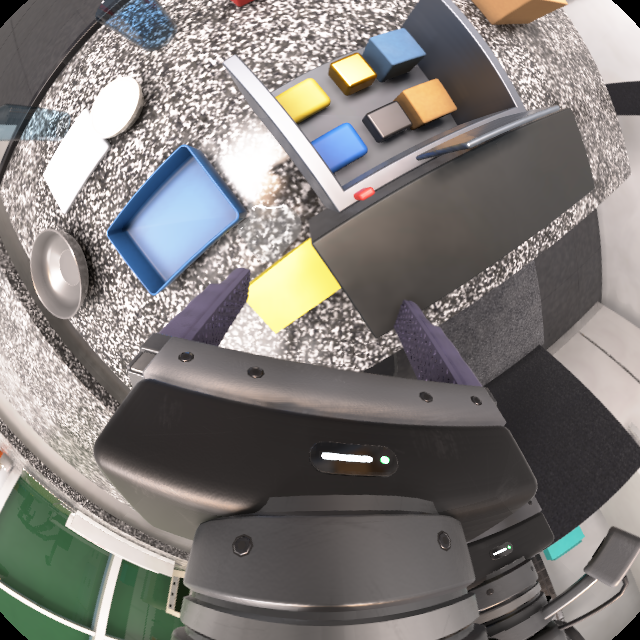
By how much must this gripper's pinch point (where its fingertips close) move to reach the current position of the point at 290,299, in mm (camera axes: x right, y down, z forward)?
(-45, -14, 178)

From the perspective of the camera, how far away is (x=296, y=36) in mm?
211

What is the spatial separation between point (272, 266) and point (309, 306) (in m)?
0.08

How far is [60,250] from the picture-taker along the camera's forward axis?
0.31 metres

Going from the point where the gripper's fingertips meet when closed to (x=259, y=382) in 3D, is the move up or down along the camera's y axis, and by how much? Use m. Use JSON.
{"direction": "down", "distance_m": 0.031}

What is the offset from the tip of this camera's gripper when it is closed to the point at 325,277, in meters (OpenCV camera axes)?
(0.003, -0.043, 0.167)

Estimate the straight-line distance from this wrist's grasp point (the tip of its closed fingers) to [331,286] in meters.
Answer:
0.18

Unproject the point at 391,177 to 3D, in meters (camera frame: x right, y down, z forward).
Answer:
(0.060, -0.119, 0.190)

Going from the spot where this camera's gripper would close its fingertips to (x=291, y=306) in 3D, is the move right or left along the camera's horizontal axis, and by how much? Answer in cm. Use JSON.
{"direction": "left", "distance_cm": 4.4}

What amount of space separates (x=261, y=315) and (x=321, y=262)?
4.53 inches

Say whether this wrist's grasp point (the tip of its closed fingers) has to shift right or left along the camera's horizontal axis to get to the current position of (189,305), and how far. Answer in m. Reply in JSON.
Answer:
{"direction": "left", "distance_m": 0.066}

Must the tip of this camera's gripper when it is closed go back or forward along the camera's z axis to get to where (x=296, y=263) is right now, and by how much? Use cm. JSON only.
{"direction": "forward", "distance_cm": 15.6}

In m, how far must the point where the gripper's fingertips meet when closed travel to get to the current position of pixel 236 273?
0.07

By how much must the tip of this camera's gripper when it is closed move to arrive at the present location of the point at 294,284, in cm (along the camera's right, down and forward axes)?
(-3.9, -3.4, 16.8)

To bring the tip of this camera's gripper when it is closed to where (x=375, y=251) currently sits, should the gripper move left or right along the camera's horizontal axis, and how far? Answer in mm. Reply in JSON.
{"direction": "right", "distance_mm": 33}

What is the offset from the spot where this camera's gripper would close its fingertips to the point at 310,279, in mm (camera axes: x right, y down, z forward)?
(-17, -40, 166)

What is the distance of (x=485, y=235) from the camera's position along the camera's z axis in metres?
0.17

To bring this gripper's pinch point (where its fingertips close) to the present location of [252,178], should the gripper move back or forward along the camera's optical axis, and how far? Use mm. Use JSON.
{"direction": "forward", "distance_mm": 127}

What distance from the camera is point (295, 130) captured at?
17.0 centimetres

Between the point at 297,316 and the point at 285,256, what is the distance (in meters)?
0.09
